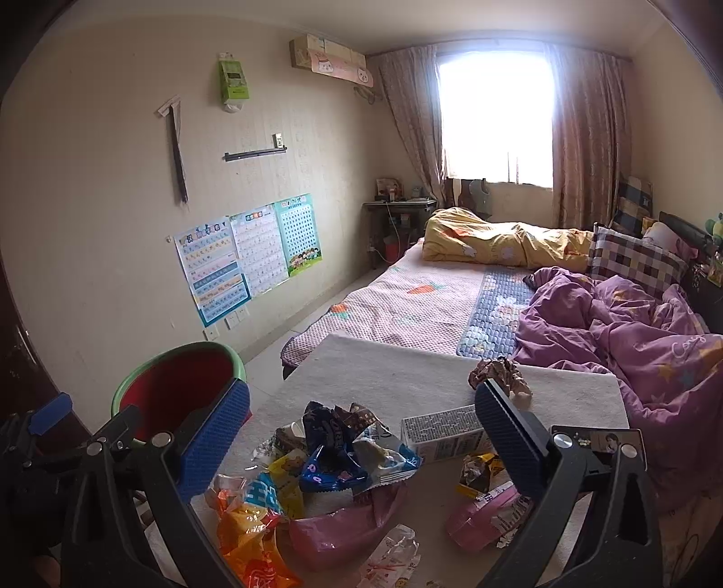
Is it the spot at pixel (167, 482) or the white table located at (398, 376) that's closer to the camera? The spot at pixel (167, 482) is closer to the camera.
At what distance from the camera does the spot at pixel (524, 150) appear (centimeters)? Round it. The depth is 201 cm.
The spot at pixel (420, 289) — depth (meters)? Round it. Its depth is about 1.40 m.
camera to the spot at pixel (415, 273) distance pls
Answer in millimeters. About 1581 mm.
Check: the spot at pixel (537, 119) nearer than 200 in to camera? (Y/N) Y
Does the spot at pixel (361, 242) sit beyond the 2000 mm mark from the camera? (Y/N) Y
